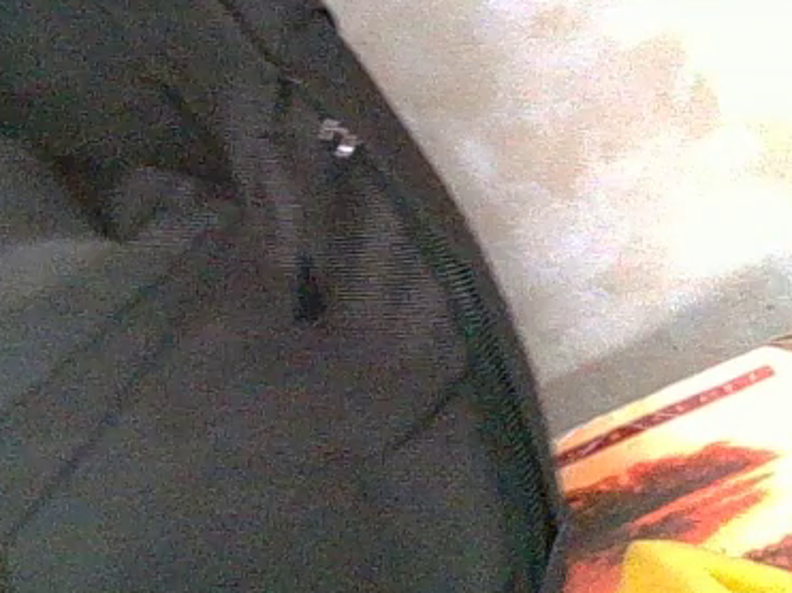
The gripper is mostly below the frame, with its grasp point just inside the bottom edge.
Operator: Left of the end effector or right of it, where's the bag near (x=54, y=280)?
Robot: left
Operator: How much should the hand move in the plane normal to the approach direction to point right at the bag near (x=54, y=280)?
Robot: 7.1 centimetres to the left, 3.3 centimetres down
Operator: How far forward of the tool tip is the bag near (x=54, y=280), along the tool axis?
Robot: 14.1 centimetres
